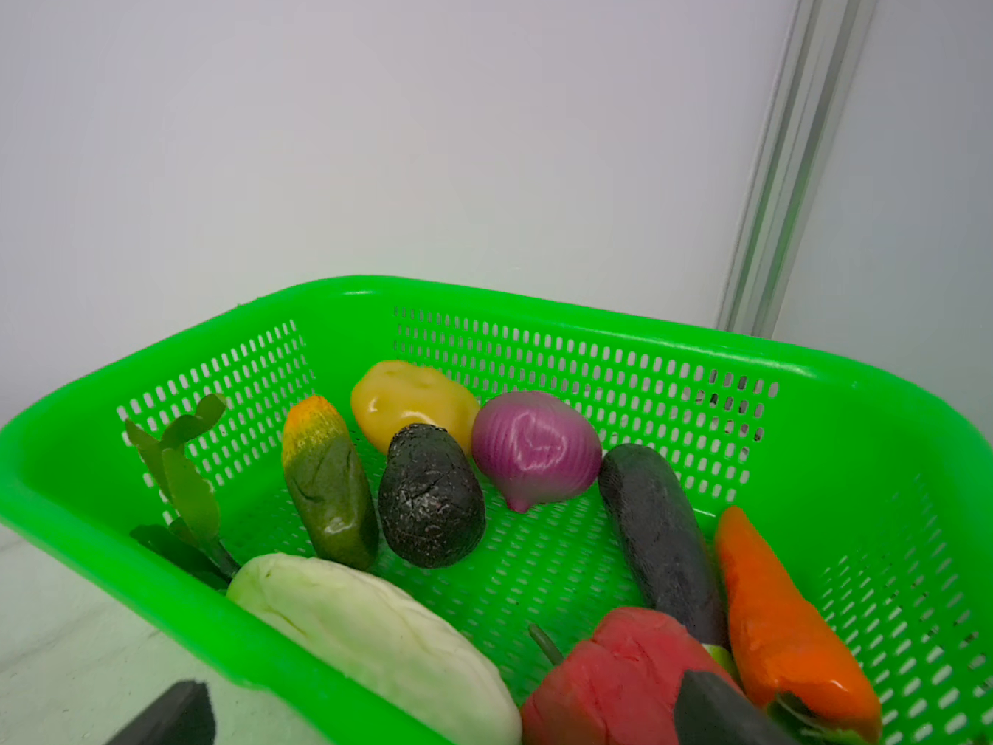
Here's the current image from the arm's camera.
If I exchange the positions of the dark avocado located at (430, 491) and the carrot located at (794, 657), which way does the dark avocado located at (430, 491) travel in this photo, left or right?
right

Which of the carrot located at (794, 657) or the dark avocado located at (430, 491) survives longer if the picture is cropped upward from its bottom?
the dark avocado

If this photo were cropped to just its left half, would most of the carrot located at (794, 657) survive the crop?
no

